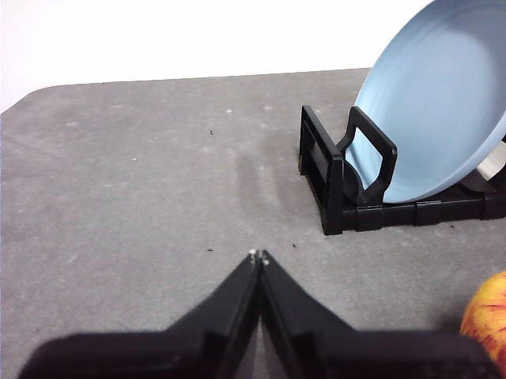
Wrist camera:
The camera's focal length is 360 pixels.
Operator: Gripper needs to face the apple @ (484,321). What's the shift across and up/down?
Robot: 112 millimetres to the right; 53 millimetres down.
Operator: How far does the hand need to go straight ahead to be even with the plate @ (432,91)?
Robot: 233 millimetres.
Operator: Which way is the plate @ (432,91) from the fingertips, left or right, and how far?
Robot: 162 millimetres to the right.
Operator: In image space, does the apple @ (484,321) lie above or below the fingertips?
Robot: Below.
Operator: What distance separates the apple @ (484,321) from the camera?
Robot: 179 millimetres.
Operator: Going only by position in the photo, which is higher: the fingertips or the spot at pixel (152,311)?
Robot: The fingertips.
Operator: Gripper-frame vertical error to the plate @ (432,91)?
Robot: 40 millimetres up.
